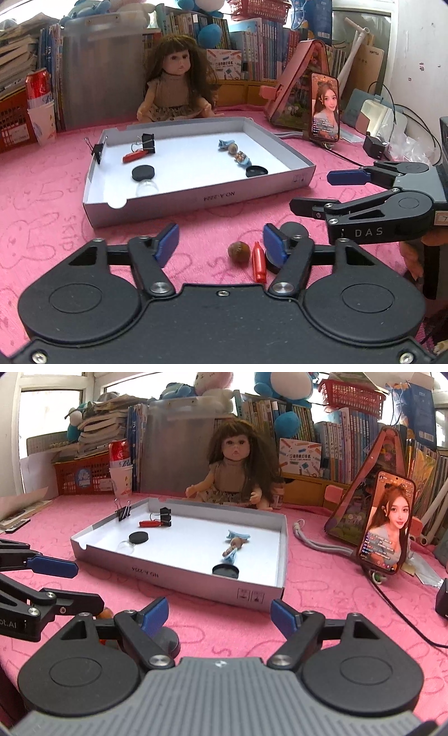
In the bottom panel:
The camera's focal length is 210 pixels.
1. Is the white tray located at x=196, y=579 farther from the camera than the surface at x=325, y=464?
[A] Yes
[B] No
B
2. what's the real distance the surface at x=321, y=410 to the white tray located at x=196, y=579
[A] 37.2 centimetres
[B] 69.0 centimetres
B
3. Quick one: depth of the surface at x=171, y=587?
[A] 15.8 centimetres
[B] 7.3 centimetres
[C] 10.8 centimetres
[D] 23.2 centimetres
D
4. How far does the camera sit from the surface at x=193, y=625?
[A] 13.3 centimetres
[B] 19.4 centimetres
B
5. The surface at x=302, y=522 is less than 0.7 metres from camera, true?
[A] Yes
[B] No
A
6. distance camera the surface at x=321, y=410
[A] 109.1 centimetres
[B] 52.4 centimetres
B
